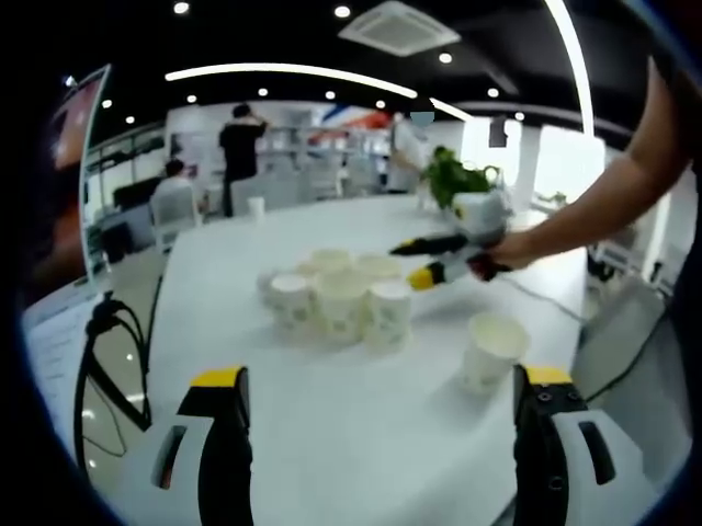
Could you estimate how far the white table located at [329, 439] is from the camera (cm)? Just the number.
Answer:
18.1
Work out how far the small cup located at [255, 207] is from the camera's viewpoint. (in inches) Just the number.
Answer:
33.0
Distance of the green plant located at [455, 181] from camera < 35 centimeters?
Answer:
no
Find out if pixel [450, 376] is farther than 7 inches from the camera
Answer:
yes
